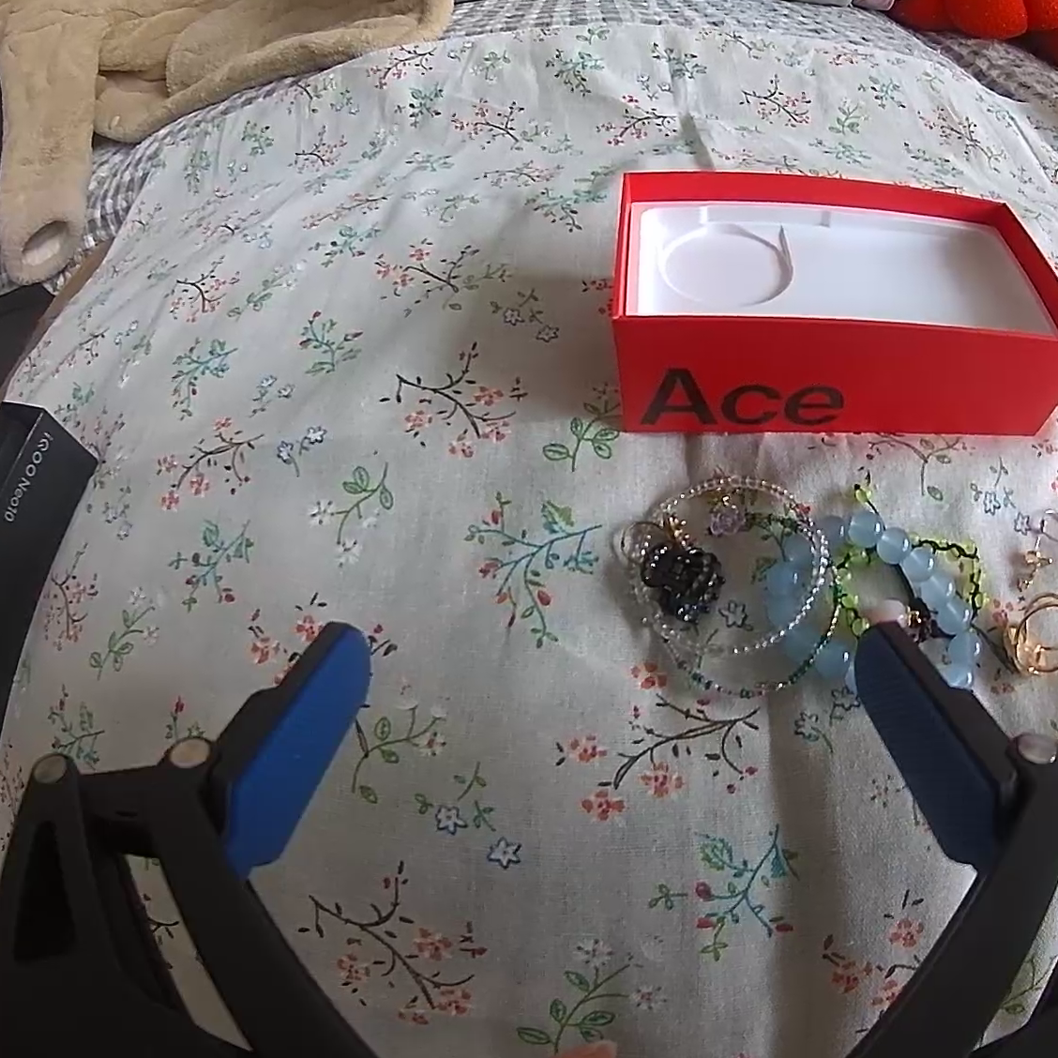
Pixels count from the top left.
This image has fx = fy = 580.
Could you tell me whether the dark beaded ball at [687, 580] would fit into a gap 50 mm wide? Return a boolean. true
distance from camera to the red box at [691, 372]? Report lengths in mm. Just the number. 184
